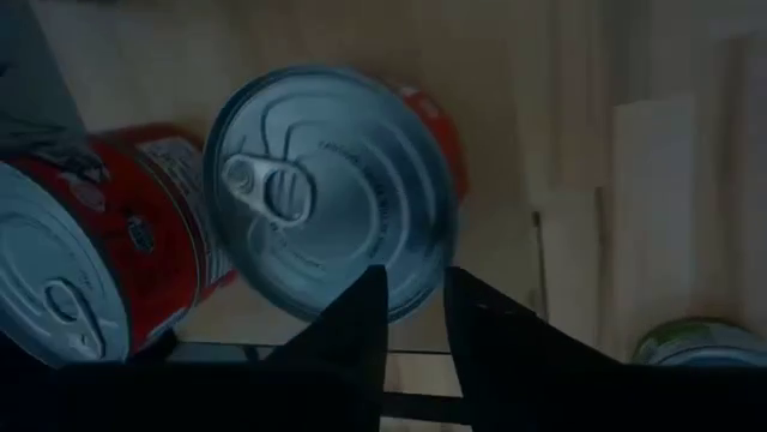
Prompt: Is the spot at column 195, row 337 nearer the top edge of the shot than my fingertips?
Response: No.

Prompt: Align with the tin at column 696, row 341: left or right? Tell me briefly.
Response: From what I can see, right.

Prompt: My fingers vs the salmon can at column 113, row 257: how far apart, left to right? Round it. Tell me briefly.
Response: About 9 centimeters left.

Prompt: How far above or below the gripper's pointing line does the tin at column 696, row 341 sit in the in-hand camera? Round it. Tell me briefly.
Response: 10 centimeters down relative to the gripper axis.

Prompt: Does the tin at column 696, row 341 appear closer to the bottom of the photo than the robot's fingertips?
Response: Yes.

